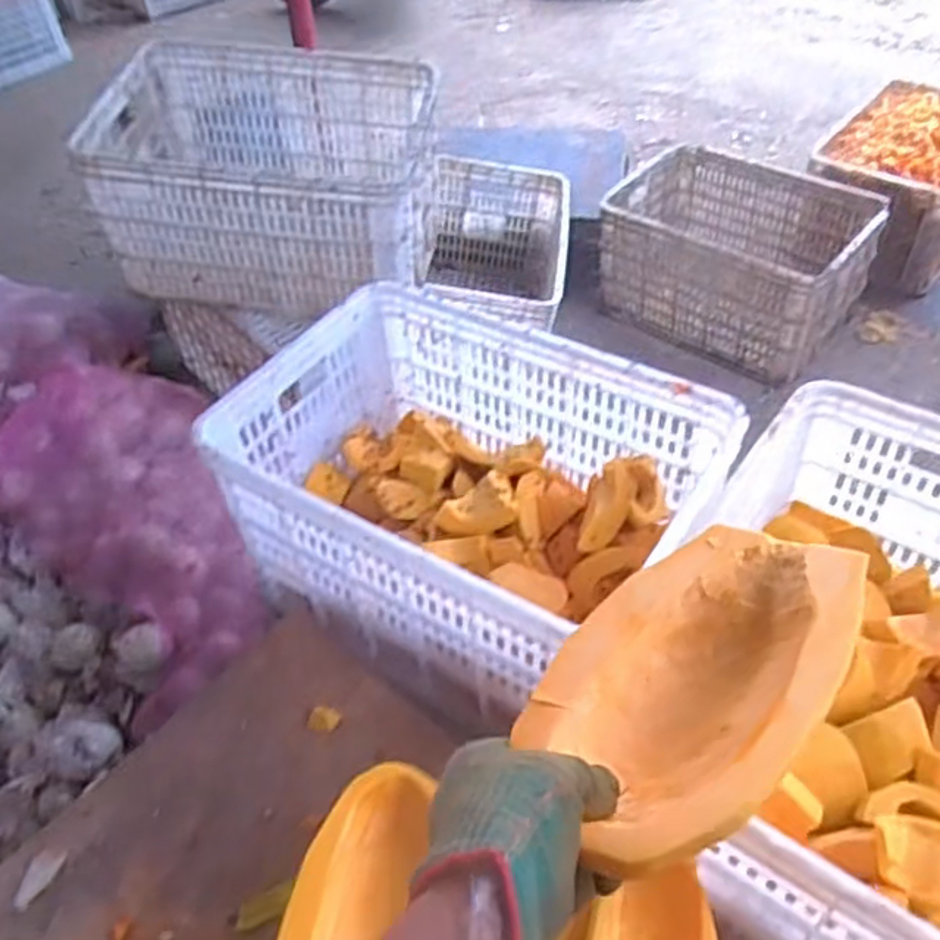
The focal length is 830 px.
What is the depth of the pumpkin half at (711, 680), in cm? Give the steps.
Edge pixels: (818, 544), (587, 867)
True span ≈ 20.5 cm
Span in pixels = √((818 - 587)² + (867 - 544)²) = 397 px
Depth = focal length · true span / span in pixels = 830 · 20.5 / 397 = 42.9 cm
